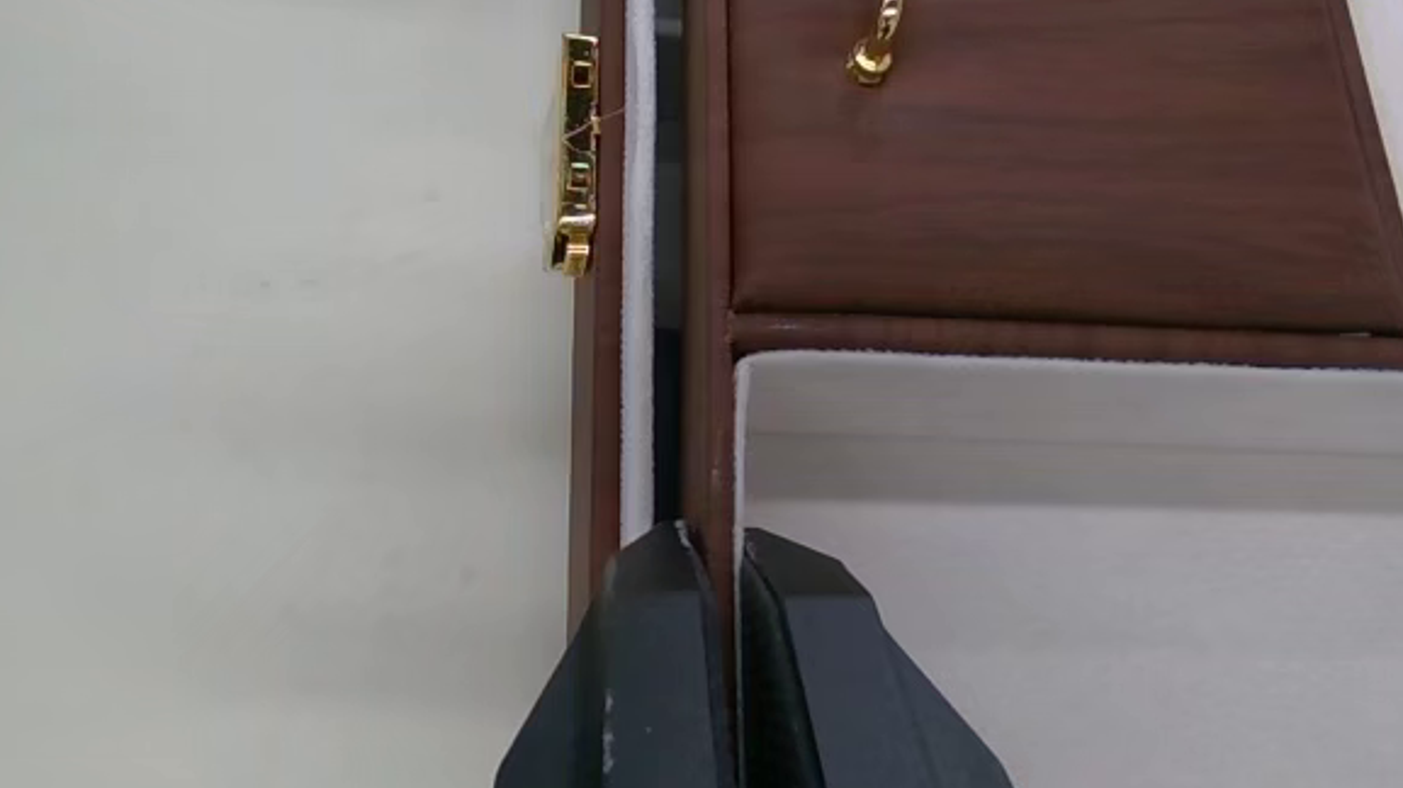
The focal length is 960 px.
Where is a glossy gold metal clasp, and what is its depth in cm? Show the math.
Pixel: (572, 237)
Edges: (570, 276), (585, 38)
Size in the image = sqrt((585 - 570)^2 + (276 - 38)^2) = 238 px
Real size ≈ 3.0 cm
Depth = focal length * real size / size in the image = 960 * 3.0 / 238 = 12.1 cm
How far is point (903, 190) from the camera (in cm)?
10.5
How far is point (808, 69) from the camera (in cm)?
11.0
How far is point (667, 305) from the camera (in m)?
0.105
